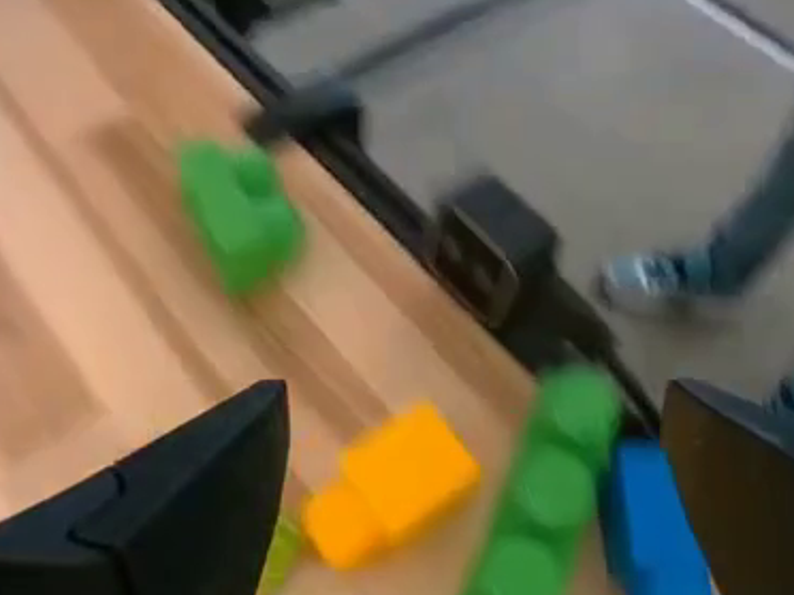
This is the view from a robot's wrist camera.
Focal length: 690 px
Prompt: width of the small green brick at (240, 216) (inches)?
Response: 1.6 inches

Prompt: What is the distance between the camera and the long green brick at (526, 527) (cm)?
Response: 22.2 centimetres

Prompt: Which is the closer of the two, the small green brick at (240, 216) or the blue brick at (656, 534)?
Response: the blue brick

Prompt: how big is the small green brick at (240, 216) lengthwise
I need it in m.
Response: 0.066 metres

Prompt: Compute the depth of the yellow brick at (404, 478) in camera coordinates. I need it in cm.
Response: 22.7 centimetres

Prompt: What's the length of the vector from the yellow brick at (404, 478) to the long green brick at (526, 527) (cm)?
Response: 4.2 centimetres

